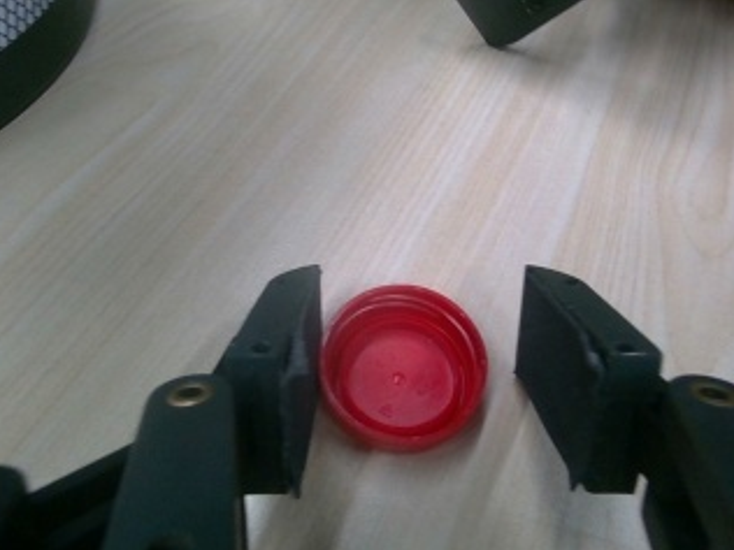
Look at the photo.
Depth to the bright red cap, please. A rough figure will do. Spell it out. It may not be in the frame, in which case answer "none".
eleven centimetres

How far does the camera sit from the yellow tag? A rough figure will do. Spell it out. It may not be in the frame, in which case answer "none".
none

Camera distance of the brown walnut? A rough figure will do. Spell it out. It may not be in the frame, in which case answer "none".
none

